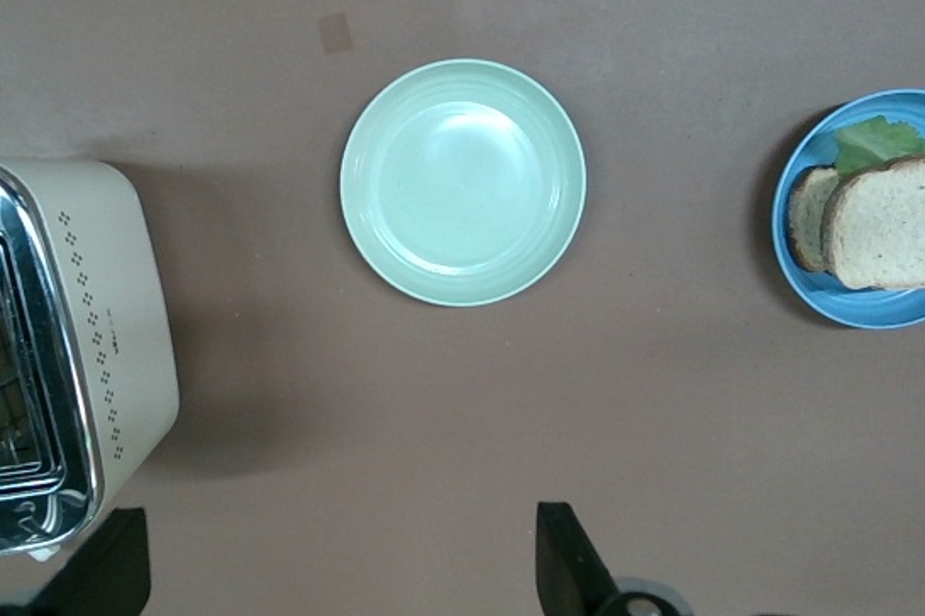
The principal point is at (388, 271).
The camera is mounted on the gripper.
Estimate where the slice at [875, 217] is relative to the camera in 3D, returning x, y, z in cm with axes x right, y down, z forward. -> (38.4, -4.2, 51.3)
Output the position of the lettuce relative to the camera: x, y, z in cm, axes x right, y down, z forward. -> (38.2, -10.2, 51.0)
